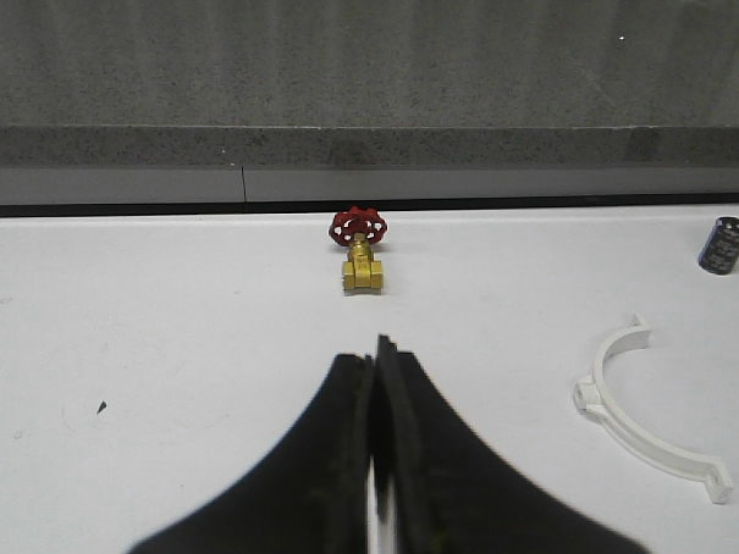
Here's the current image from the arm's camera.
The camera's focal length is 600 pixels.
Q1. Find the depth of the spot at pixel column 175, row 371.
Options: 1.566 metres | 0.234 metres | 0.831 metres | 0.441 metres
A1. 0.441 metres

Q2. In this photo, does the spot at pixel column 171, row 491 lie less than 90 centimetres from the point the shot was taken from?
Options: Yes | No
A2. Yes

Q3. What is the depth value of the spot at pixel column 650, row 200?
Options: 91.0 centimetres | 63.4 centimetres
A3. 63.4 centimetres

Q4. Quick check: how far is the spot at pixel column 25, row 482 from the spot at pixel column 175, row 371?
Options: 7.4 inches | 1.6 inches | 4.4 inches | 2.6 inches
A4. 4.4 inches

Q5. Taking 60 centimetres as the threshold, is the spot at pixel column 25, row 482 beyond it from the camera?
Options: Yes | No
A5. No

